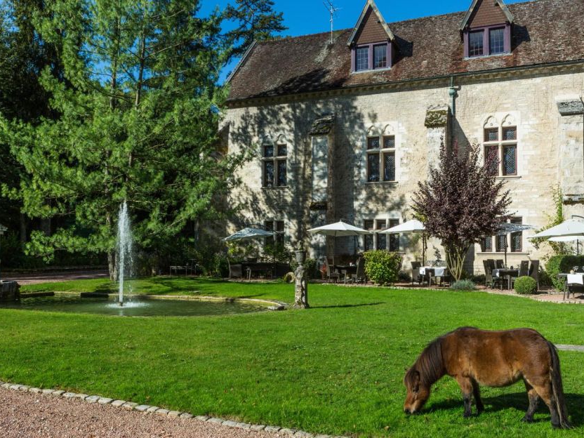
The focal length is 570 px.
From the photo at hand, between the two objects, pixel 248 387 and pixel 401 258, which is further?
pixel 401 258

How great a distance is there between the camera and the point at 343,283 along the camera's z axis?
23197 mm

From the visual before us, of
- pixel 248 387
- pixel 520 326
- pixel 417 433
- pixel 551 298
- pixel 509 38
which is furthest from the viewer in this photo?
pixel 509 38

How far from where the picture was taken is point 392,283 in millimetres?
23203

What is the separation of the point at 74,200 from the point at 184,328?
13.0 meters

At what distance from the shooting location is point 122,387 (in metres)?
6.62

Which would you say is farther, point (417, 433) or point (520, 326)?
point (520, 326)

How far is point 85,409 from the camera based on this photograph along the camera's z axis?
600cm

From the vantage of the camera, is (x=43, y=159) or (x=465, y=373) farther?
(x=43, y=159)

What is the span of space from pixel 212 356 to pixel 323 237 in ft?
60.9

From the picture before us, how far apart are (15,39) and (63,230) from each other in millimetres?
19381

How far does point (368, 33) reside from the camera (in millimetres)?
27872

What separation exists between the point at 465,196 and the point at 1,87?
87.9 ft

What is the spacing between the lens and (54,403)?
6194 mm

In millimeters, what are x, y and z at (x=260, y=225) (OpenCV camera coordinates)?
(-1620, 347, 29452)

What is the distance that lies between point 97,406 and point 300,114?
79.8 ft

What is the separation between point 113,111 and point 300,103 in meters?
10.3

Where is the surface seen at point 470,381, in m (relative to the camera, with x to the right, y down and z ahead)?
(1.70, 1.54, 5.42)

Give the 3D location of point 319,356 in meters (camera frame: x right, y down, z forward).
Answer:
(0.40, 1.99, 8.19)

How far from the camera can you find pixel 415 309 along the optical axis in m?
14.3

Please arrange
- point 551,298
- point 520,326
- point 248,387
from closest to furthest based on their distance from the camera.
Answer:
1. point 248,387
2. point 520,326
3. point 551,298

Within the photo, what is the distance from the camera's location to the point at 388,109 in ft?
89.2

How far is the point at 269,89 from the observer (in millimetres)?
29817
